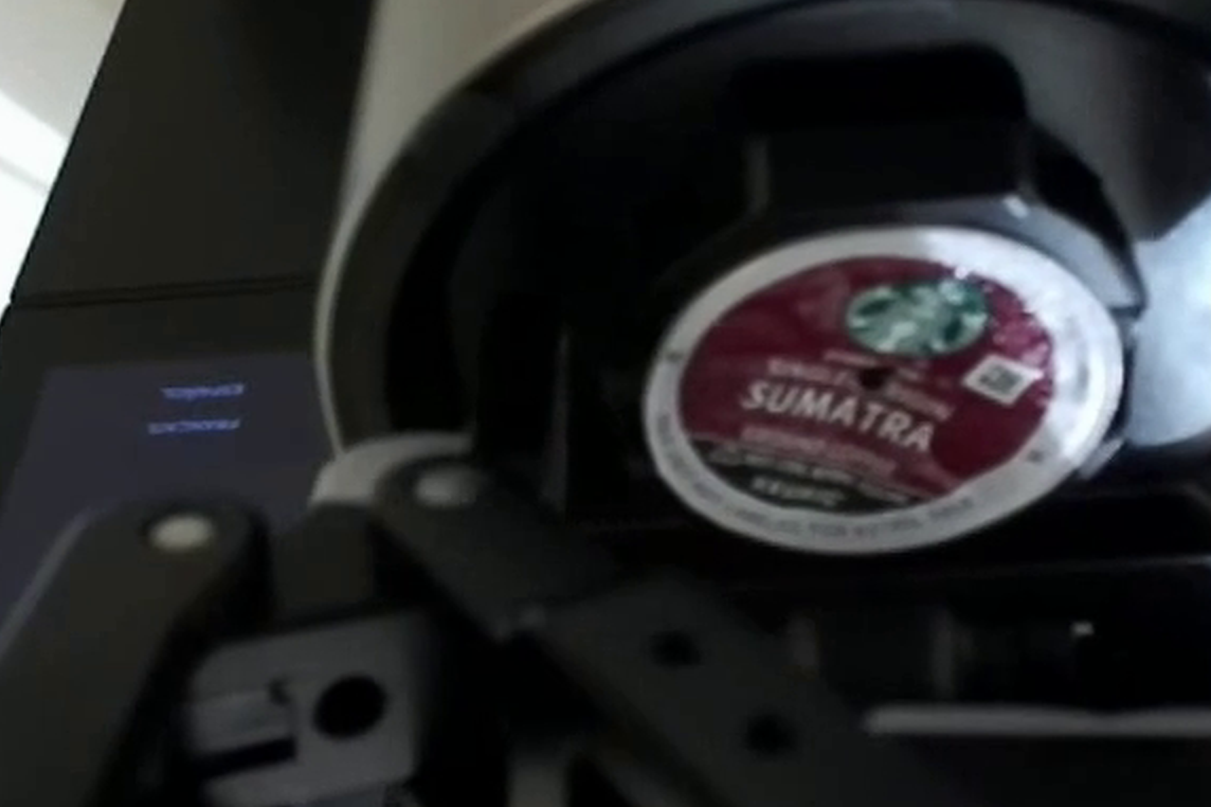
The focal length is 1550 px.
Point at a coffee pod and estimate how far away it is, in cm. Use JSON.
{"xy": [881, 386], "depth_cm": 16.8}
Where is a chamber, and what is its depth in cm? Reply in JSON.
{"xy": [886, 166], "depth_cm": 14.8}
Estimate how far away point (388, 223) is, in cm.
15.0
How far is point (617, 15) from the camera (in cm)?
13.6
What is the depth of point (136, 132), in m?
0.313
